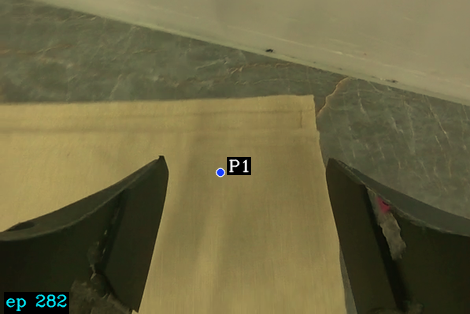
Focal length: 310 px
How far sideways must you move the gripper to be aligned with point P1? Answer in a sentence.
The left/right gap between the gripper fingers and point P1 measures 0.017 m left.
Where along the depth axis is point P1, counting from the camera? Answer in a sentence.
The distance from the camera to point P1 comes out to 0.196 m.
